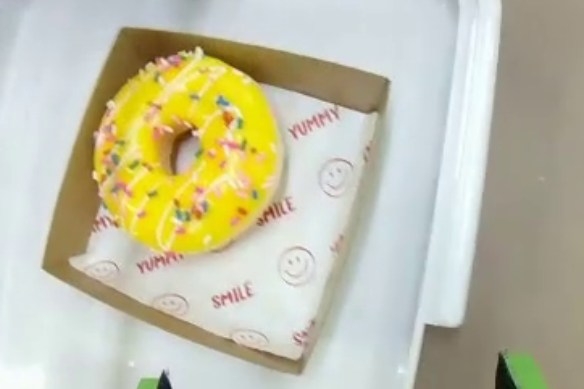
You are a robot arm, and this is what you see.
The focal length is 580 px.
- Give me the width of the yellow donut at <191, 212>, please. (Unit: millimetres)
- Maybe 89 millimetres.
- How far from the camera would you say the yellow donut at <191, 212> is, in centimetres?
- 24.8 centimetres or so.
